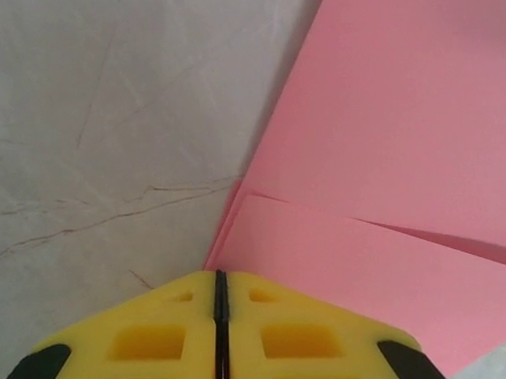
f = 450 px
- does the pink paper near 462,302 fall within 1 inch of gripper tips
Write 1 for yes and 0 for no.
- 0
